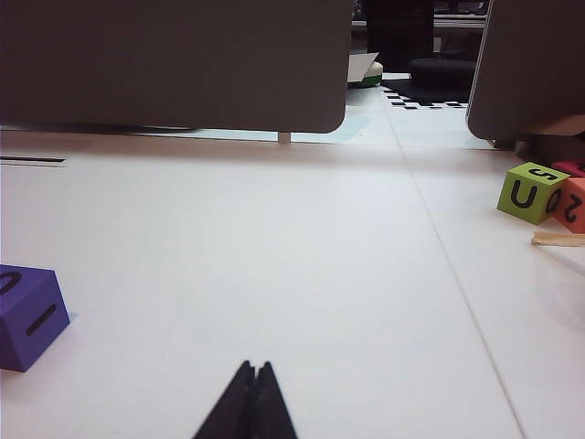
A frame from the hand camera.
Q: How far laterally do the gripper fingers have to travel to be aligned with the purple block? Roughly is fine.
A: Should be 18 centimeters to the left.
Q: From the fingertips, how far forward (along the gripper axis) is the purple block? Roughly is fine.
A: 14 centimeters or so.
